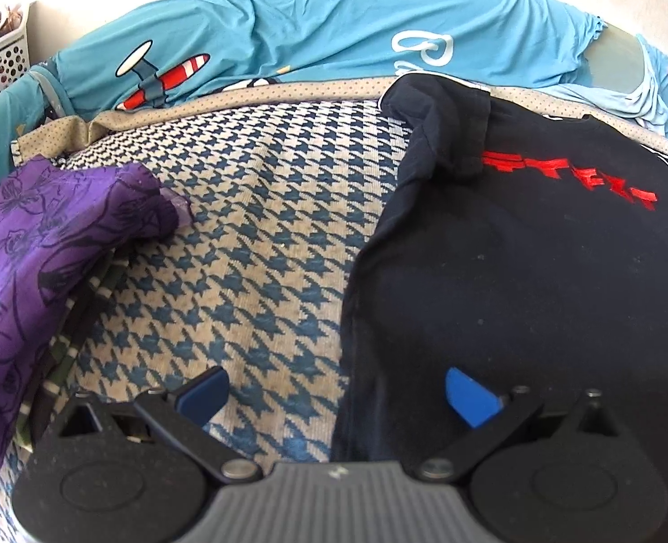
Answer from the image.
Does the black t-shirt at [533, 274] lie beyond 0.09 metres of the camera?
Yes
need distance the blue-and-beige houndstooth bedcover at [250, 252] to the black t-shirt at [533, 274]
Straight line: 0.181 metres.
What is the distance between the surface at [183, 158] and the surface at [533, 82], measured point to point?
roughly 0.435 metres
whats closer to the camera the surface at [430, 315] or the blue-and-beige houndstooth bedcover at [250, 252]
the surface at [430, 315]
